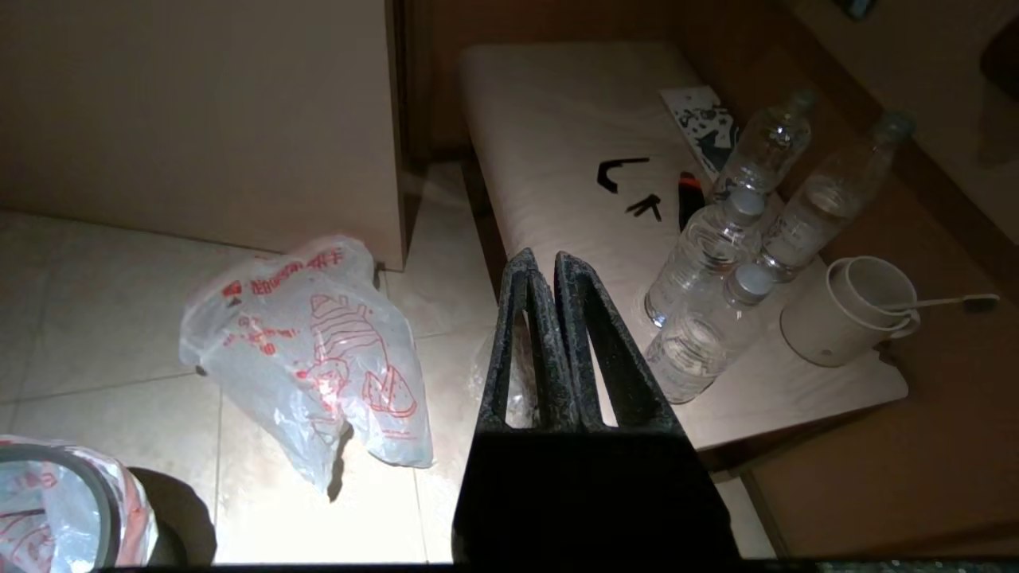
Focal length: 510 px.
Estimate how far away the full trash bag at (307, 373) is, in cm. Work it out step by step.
Physical span ≈ 30.6 cm
Edges: (229, 398), (414, 340)
Apparent span = √((414 - 229)² + (398 - 340)²) = 194 px
Depth = focal length × physical span / apparent span = 510 × 30.6 / 194 = 80.4 cm
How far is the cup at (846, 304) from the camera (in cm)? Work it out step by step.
Physical span ≈ 9.7 cm
Edges: (828, 267), (867, 348)
Apparent span = √((867 - 828)² + (348 - 267)²) = 90 px
Depth = focal length × physical span / apparent span = 510 × 9.7 / 90 = 55.0 cm
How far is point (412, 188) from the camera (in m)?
1.186
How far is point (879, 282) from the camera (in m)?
0.537
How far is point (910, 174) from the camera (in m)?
0.558
